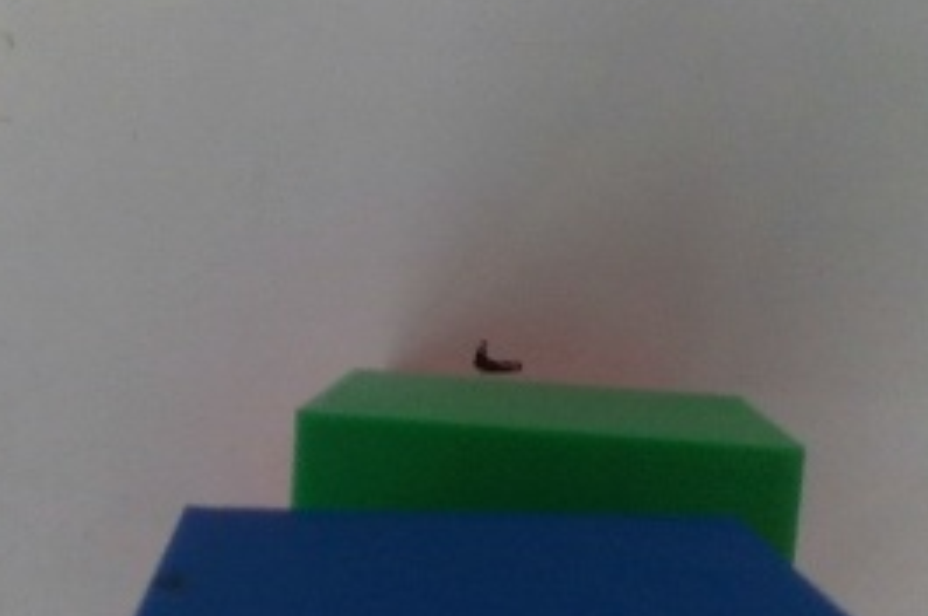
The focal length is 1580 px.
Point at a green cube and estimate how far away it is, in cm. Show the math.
Location: (418, 442)
Opposite edges: (299, 429), (801, 479)
Size in the image = √((801 - 299)² + (479 - 429)²) = 504 px
True size ≈ 5.3 cm
Distance = focal length · true size / size in the image = 1580 · 5.3 / 504 = 16.6 cm
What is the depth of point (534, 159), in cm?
24.5
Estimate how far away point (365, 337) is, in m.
0.25
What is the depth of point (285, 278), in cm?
24.8
